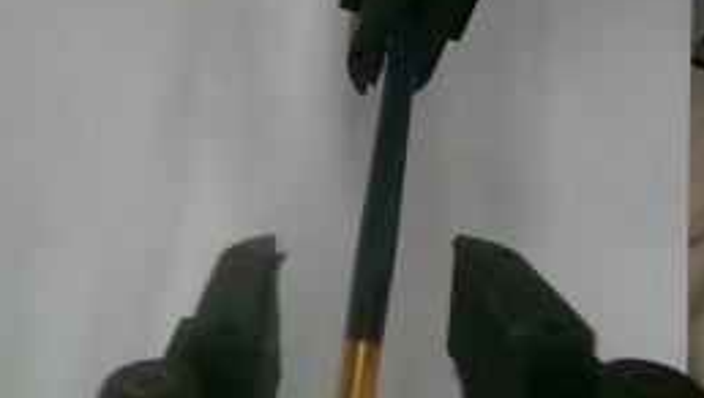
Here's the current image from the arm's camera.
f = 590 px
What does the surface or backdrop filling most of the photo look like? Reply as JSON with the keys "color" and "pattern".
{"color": "white", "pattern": "plain"}
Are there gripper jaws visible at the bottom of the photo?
Yes, two gripper jaws are visible at the bottom.
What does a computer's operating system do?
It manages the computer's hardware and lets other programs run on it.
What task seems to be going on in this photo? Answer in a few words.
Passing an item between grippers
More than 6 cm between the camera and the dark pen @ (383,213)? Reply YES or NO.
YES
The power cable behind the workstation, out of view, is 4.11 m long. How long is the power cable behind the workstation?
4.11 m
